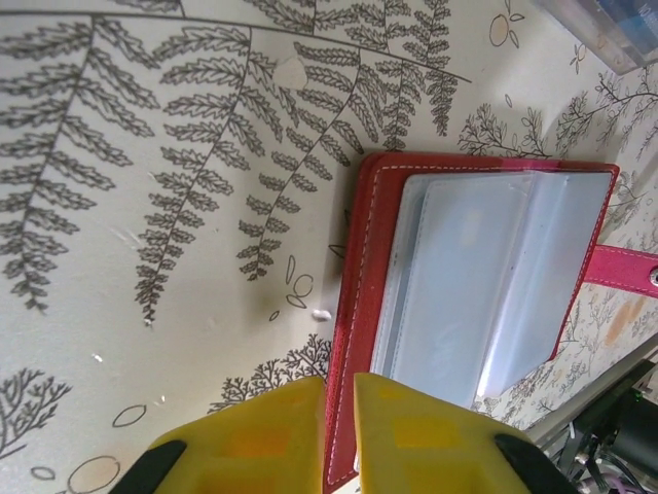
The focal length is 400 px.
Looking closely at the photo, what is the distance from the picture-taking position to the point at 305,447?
2.44 inches

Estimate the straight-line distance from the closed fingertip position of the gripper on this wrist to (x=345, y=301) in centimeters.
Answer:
2.2

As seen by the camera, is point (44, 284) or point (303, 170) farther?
point (303, 170)

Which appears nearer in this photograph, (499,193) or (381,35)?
(381,35)

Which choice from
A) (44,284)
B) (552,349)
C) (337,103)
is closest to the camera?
(44,284)

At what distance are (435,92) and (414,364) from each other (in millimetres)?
79

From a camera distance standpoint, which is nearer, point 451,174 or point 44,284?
point 44,284

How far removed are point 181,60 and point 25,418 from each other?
2.63 inches

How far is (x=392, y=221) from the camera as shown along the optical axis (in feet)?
0.32

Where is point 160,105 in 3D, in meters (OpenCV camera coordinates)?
(-0.028, -0.023, 0.065)

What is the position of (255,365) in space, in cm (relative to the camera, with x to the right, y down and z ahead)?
(-1.9, 2.9, 9.7)

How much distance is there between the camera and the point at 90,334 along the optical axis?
0.07 meters

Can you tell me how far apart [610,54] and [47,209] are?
0.18 metres

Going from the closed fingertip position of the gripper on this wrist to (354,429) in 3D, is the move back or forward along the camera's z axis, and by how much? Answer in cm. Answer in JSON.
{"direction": "forward", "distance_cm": 2.6}

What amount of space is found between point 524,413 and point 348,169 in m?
0.22

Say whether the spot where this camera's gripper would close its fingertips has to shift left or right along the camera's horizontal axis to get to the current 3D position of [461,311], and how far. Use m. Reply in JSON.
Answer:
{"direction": "right", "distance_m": 0.040}

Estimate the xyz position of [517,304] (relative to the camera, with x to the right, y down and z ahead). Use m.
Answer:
(0.074, 0.023, 0.160)

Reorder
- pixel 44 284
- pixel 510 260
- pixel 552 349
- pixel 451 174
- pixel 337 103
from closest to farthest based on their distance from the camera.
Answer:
pixel 44 284, pixel 337 103, pixel 451 174, pixel 510 260, pixel 552 349

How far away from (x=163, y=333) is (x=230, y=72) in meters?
0.05

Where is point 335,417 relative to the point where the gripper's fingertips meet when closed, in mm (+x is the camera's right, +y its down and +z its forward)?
(-1, 13, 18)

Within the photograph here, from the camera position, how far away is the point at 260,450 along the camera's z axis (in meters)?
0.07

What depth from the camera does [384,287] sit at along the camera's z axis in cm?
10.5

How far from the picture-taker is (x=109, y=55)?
0.193 ft

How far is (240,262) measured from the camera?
0.277 ft

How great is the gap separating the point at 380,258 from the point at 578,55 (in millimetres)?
109

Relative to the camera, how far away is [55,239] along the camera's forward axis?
0.06 metres

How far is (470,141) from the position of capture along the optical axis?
4.65 inches
